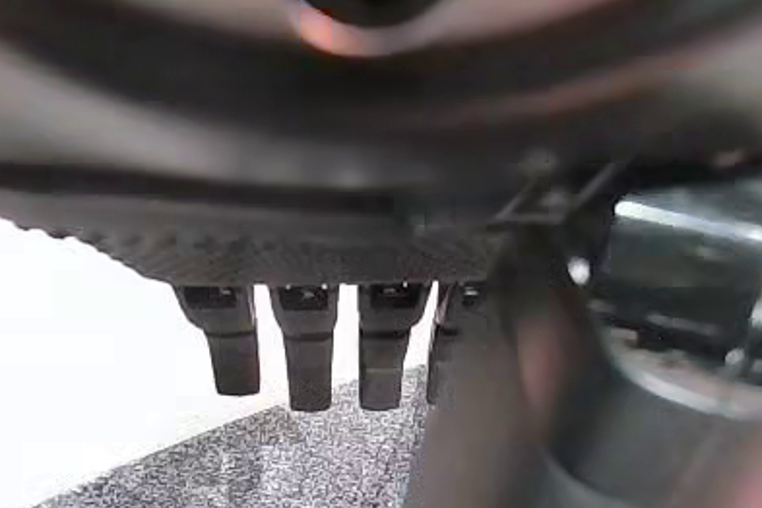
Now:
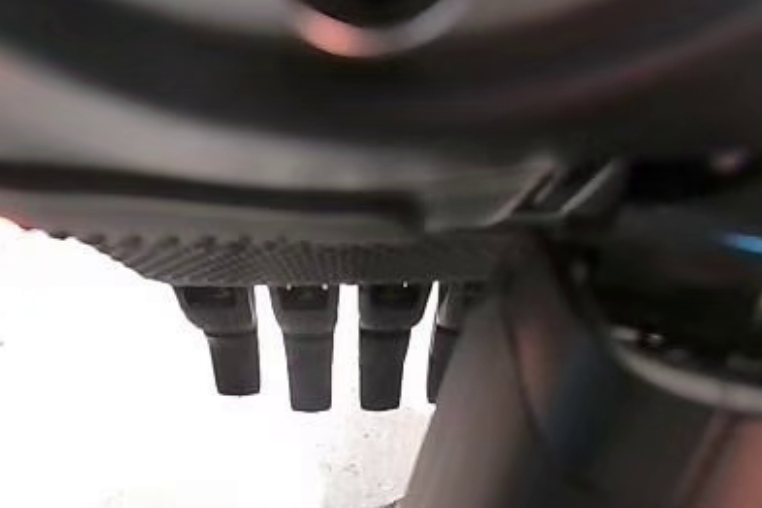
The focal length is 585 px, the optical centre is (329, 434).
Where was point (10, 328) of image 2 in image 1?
out of view
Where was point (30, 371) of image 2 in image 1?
out of view
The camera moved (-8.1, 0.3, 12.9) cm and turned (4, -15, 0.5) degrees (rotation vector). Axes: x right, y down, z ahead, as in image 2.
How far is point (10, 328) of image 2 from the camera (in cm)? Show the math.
In image 1: out of view, so can't triangulate
Depth ≈ 53.3 cm
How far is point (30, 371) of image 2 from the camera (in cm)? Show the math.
In image 1: out of view, so can't triangulate
Depth ≈ 52.3 cm
